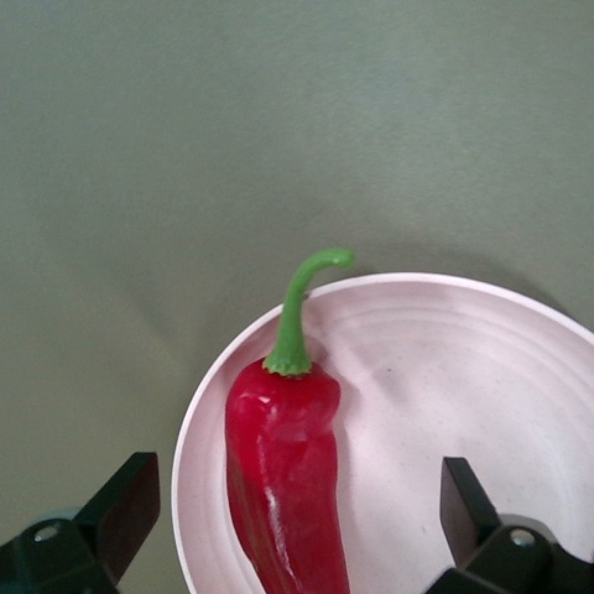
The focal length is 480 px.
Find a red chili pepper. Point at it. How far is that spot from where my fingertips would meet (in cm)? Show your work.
Where the fingertips would meet: at (300, 483), depth ≈ 16.4 cm
Red chili pepper: at (284, 475), depth ≈ 17.0 cm
Forward = object depth - fingertip depth = 17.0 - 16.4 = 0.6 cm
Right of the fingertips ≈ -0.6 cm
Down from the fingertips ≈ -0.1 cm
Total distance = sqrt(forward^2 + right^2 + down^2) = sqrt(0.6^2 + (-0.6)^2 + (-0.1)^2) = 0.9 cm
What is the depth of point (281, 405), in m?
0.168
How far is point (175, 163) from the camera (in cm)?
21.9
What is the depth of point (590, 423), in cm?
17.1
